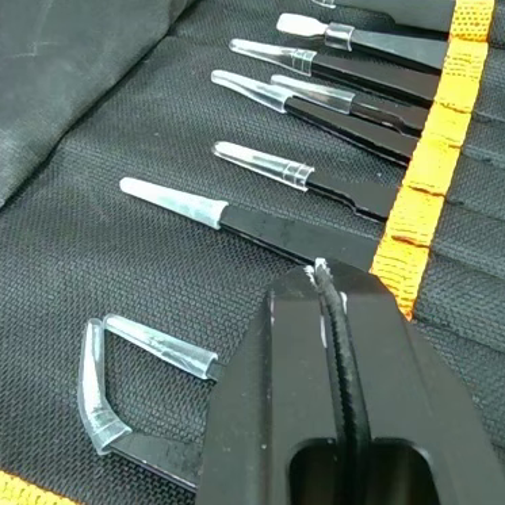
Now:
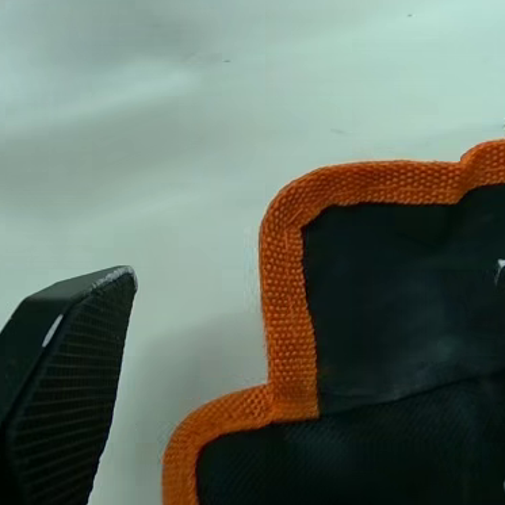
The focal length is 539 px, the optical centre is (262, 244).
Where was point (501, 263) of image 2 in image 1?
on the gripper
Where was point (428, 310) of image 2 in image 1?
moved
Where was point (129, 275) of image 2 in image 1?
out of view
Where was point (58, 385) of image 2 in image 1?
on the gripper
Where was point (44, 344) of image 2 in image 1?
on the gripper
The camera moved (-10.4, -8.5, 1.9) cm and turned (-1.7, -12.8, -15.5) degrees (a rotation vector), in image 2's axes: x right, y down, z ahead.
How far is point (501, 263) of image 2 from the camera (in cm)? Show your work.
In image 1: it moves with the camera, so can't triangulate
Estimated depth ≈ 9.5 cm
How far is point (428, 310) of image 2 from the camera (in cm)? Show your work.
In image 1: it moved, so can't triangulate
Estimated depth ≈ 11.3 cm
